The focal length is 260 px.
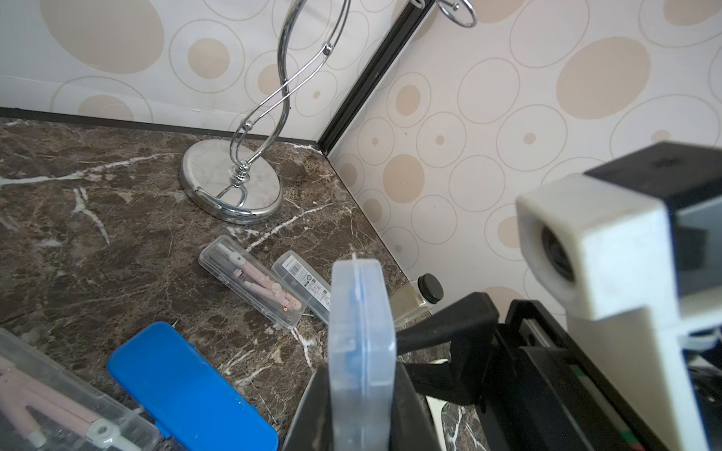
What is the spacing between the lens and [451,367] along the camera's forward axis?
155mm

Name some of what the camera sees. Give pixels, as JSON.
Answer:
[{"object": "wire stand", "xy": [233, 188]}]

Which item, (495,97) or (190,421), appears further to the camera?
(495,97)

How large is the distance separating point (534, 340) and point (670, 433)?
0.053 m

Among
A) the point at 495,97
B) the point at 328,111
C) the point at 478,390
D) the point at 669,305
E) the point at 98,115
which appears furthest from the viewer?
the point at 328,111

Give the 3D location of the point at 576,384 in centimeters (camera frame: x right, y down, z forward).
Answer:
(8.3, 5.7, 10.2)

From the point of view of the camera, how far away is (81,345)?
0.211 metres

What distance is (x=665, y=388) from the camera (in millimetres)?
75

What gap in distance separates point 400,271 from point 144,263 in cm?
42.4

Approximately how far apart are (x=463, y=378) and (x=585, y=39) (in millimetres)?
516

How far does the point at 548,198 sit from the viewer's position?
0.081 m

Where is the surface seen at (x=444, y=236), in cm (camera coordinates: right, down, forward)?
(18.1, 2.3, 57.8)

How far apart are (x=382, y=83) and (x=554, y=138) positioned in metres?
0.357

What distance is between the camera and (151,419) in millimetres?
212

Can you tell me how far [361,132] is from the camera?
652 mm

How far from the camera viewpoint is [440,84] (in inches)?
21.00

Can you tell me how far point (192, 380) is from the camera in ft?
0.750

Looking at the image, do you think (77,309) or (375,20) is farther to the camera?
(375,20)
